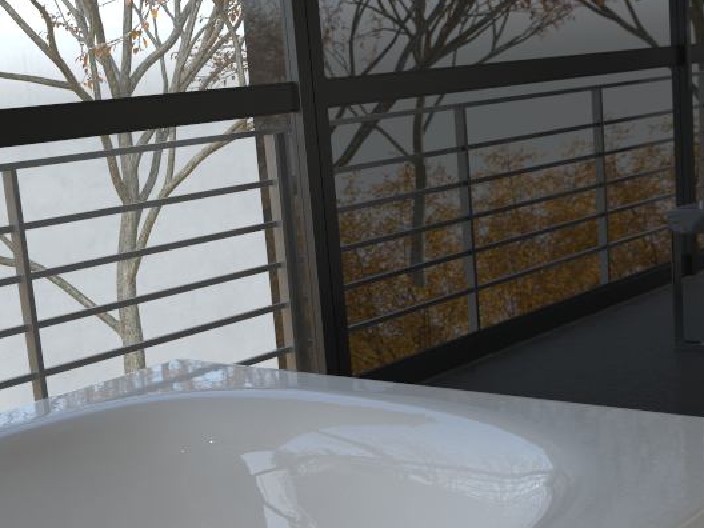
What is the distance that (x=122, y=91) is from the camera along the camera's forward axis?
17.6m

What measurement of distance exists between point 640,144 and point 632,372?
0.60 meters

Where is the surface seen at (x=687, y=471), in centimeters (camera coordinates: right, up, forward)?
(43, -27, 157)

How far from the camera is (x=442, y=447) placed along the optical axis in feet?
6.23

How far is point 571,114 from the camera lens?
10.4 ft

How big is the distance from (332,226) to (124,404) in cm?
166

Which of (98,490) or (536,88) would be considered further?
(536,88)

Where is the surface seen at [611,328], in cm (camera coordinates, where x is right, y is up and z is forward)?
(68, -17, 321)

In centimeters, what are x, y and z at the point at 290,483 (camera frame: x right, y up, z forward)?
(-11, -39, 208)

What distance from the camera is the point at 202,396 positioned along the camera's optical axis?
7.25 ft

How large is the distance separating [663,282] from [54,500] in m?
1.73

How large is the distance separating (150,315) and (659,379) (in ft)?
8.20

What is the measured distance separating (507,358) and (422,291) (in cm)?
34

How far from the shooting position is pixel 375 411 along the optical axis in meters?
2.04

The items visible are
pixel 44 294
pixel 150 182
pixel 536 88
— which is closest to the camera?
pixel 536 88

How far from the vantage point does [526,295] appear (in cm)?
336

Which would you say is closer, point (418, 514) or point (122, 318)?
point (418, 514)

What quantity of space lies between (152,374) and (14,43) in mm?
2648

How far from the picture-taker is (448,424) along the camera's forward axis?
1.93 m

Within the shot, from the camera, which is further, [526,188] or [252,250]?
[252,250]

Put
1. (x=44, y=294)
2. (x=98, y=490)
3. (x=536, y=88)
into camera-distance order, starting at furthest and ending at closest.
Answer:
1. (x=44, y=294)
2. (x=536, y=88)
3. (x=98, y=490)

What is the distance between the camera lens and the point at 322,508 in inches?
80.5

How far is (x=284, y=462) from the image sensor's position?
2.09 meters
